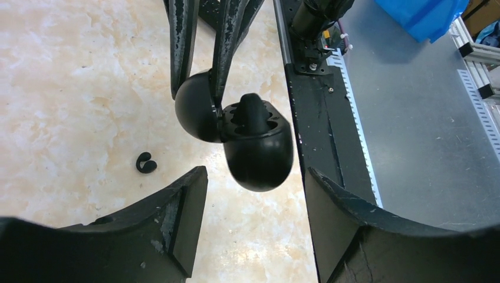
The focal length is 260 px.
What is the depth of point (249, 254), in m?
0.318
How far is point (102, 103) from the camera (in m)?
0.331
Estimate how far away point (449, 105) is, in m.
0.556
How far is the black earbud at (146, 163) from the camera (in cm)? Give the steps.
Real size ≈ 2.5 cm
Opposite edges: (139, 156), (153, 170)
Size in the image = √((153 - 139)² + (170 - 156)²) = 20 px
Distance = focal length · real size / size in the image = 260 · 2.5 / 20 = 32.5 cm
